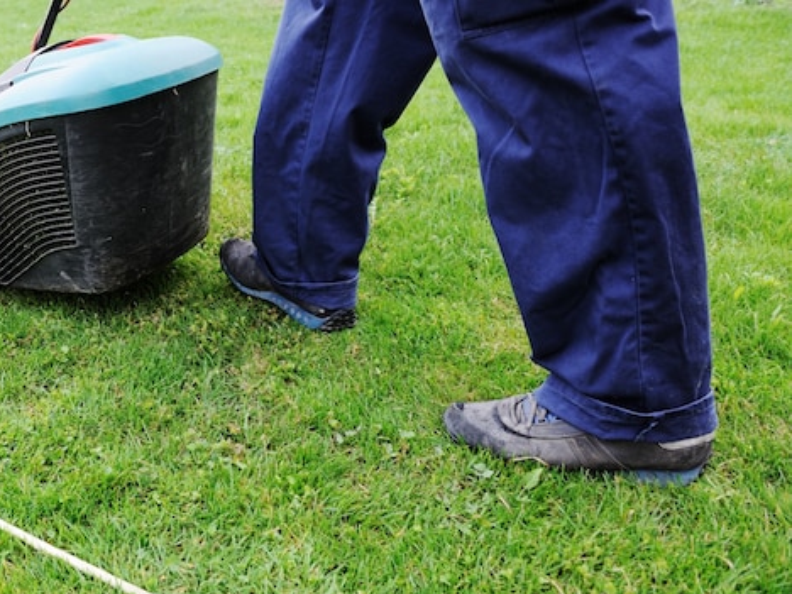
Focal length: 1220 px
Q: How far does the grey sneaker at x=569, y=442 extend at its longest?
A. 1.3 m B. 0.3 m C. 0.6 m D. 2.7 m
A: B. 0.3 m
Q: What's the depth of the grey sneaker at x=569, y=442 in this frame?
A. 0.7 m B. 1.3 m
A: B. 1.3 m
